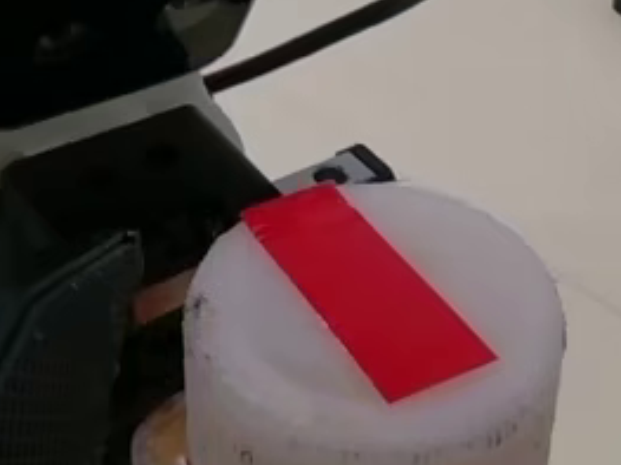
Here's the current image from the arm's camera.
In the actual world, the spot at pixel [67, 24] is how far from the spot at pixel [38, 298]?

Estimated: 49 millimeters.

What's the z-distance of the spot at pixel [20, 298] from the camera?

81 millimeters, roughly.

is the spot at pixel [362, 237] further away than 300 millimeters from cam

no

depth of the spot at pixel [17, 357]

Estimated at 74 millimeters.

